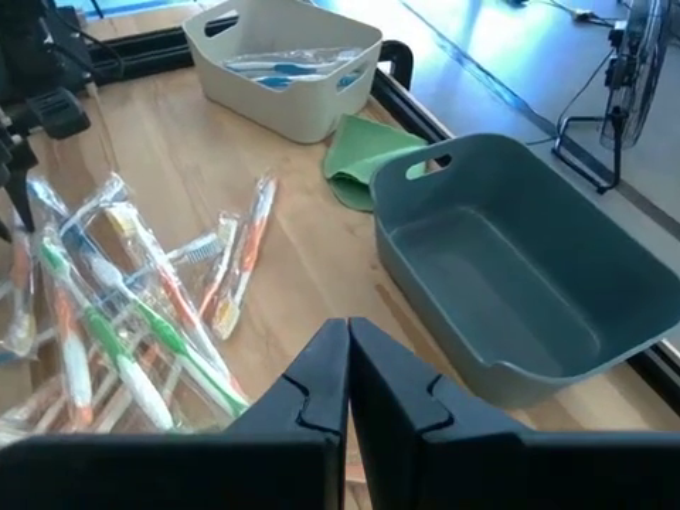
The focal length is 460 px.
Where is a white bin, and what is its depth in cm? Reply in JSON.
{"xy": [282, 26], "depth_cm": 56.2}
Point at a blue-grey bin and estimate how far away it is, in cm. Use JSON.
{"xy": [544, 298], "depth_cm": 36.8}
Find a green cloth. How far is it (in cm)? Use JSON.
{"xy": [367, 142], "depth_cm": 48.0}
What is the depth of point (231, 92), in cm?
50.9
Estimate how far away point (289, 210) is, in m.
0.434
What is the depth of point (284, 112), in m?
0.475
